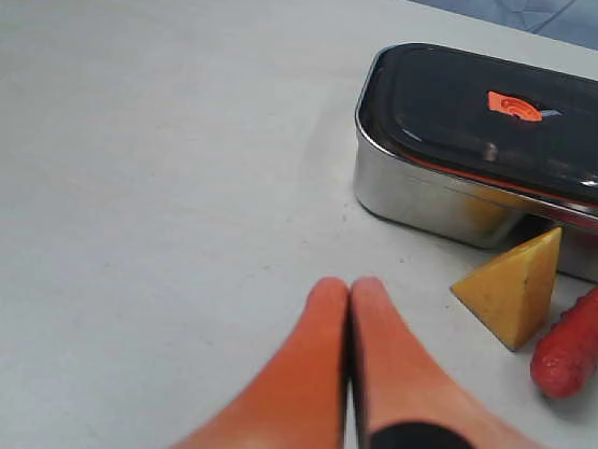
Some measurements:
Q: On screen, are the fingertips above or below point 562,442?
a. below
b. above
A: b
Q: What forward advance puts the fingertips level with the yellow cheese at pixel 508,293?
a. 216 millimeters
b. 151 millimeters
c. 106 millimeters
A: b
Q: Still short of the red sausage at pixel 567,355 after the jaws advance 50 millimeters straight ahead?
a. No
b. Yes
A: b
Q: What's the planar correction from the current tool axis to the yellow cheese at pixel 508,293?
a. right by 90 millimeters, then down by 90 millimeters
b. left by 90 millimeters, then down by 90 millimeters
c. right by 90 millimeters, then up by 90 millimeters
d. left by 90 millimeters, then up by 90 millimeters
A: a
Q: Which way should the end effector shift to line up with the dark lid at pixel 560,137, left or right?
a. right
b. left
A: a
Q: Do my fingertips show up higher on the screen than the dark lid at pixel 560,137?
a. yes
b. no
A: b
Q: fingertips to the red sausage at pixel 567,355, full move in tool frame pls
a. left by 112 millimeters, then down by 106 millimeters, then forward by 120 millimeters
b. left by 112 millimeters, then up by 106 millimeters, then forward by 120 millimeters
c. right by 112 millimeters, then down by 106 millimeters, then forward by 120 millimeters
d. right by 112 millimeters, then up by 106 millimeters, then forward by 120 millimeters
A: c
